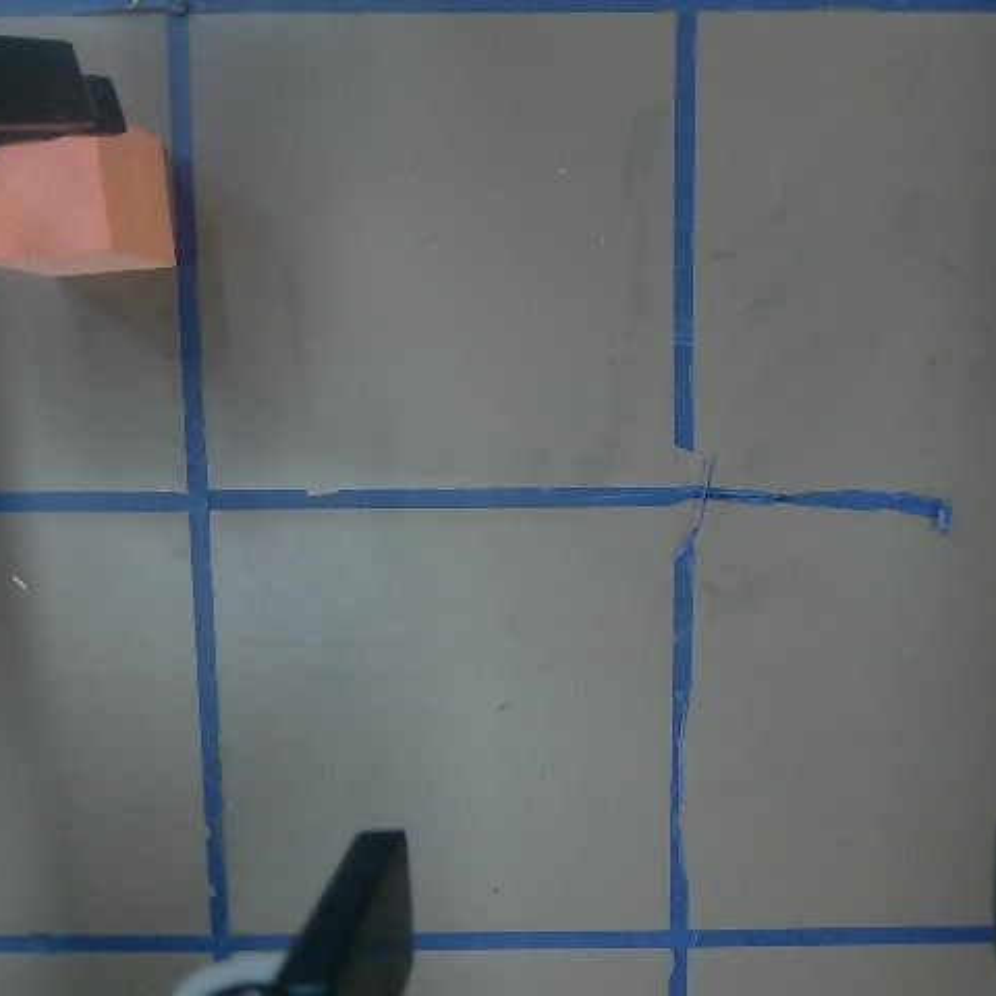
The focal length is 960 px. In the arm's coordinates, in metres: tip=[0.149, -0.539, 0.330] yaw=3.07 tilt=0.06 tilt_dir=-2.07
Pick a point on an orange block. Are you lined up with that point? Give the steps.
Orange block: at (65, 206)
Spot straight below the gripper: (639, 580)
Error right in the image ≈ -0.241 m
Error up in the image ≈ 0.177 m
Image right, in the arm's axes = (cos(yaw), sin(yaw)) = (cos(3.07), sin(3.07)) = (-0.997, 0.072)
Image up, in the arm's axes = (-sin(yaw), cos(yaw)) = (-0.072, -0.997)
Move = error right × image right + error up × image up = -0.241 × (-0.997, 0.072) + 0.177 × (-0.072, -0.997) = (0.228, -0.194) m
New position = tip + move = (0.149, -0.539) + (0.228, -0.194) = (0.377, -0.733) m
Length of the move = √(0.228² + (-0.194)²) = 0.299 m
Lined up (within 0.02 m)? 0.299 ≥ 0.02, so no
